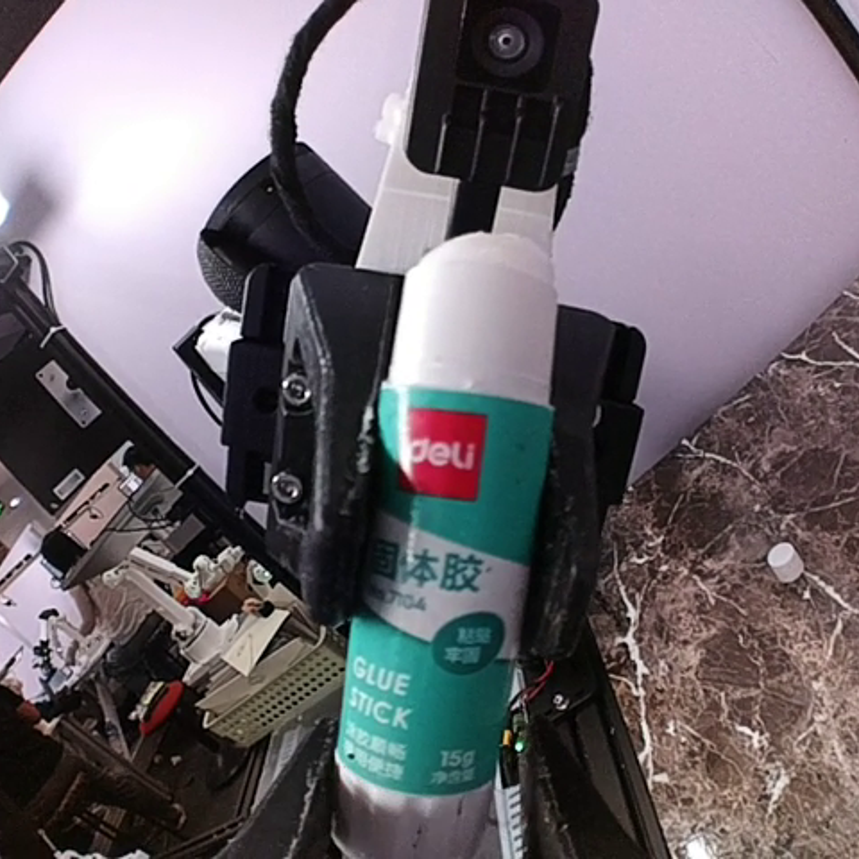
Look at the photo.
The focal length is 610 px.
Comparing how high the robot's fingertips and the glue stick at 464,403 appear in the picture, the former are lower.
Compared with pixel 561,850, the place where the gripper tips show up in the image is higher.
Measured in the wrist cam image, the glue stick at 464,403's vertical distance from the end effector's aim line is 2.3 inches up.
